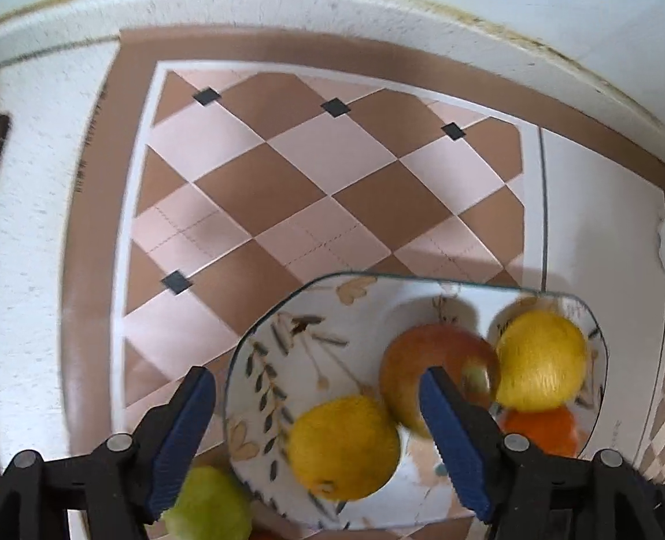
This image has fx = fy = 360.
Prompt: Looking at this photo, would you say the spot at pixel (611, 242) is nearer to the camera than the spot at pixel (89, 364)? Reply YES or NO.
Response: NO.

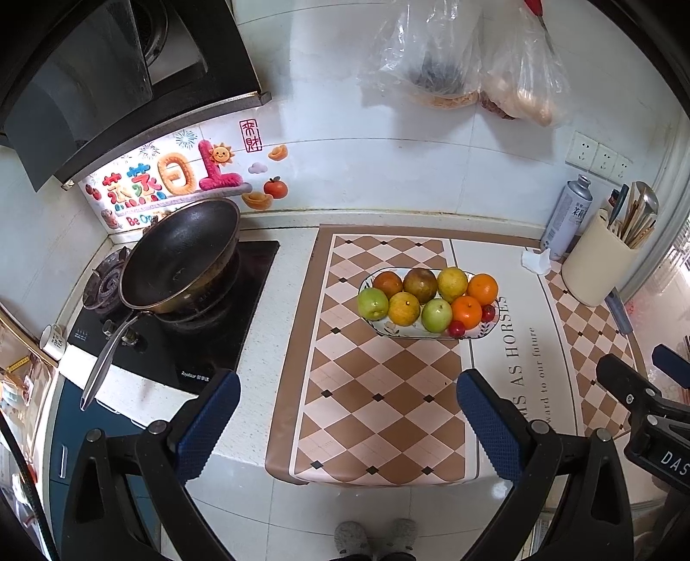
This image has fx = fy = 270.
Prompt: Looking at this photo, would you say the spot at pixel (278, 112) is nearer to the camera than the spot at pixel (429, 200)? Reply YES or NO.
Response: YES.

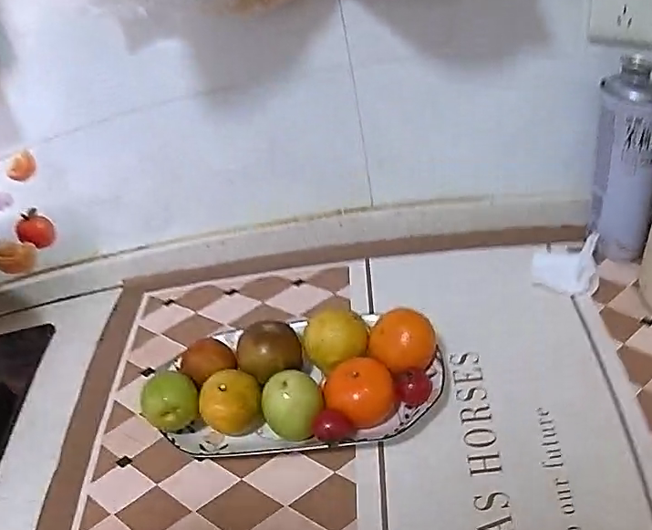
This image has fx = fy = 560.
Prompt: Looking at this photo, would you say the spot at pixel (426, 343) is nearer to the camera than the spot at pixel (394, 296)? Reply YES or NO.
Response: YES.

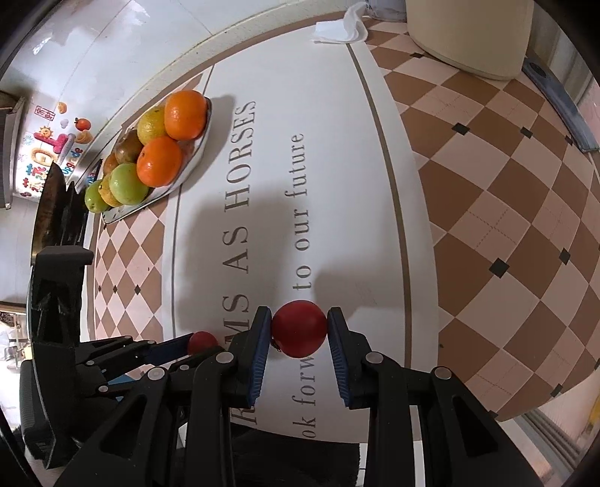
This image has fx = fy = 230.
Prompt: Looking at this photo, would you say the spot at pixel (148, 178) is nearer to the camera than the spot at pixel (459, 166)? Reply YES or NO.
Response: NO.

